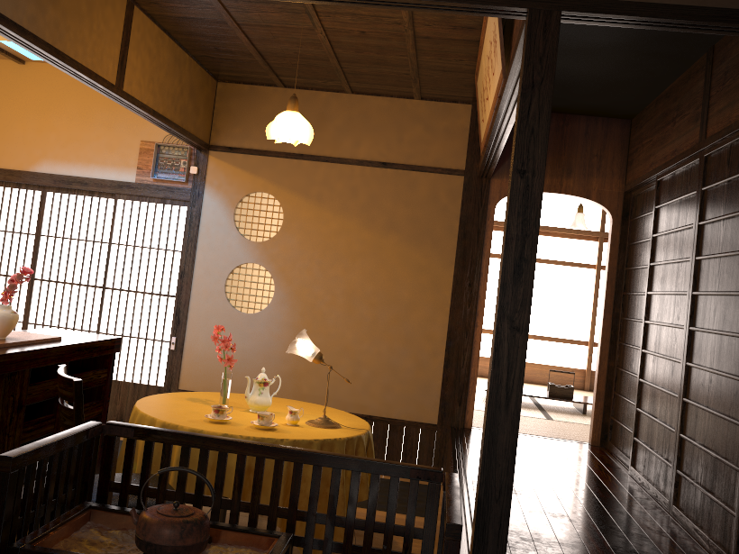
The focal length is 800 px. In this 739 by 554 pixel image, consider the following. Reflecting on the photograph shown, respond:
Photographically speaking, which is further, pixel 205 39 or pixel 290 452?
pixel 205 39

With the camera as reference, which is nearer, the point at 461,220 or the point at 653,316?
the point at 653,316

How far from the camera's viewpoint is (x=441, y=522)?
2.48 meters

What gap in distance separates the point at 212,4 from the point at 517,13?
2595 millimetres

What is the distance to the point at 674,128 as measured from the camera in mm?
5065

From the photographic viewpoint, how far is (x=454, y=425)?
6.42m

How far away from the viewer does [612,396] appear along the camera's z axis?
6290 mm

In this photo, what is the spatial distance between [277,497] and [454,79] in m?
3.98

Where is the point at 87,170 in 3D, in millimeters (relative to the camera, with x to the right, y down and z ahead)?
(-2410, -909, 6748)

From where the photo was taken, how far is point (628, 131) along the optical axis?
20.8ft

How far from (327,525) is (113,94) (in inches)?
126

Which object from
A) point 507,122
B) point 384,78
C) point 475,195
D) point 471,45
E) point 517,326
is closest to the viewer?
point 517,326

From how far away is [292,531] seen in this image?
2576 millimetres

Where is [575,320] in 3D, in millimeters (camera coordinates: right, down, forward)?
(3750, 781, 14704)

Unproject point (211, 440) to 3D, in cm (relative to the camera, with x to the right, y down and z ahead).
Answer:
(-51, 52, 259)

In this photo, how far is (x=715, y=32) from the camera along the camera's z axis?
261 centimetres

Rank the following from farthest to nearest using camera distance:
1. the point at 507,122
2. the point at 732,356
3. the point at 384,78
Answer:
the point at 384,78, the point at 507,122, the point at 732,356

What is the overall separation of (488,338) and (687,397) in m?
10.4

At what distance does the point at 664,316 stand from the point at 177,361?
382 cm

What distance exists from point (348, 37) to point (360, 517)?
3.08 m

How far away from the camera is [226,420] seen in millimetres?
4103

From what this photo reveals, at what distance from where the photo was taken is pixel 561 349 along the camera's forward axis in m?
14.7

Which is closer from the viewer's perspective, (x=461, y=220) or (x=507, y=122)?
(x=507, y=122)
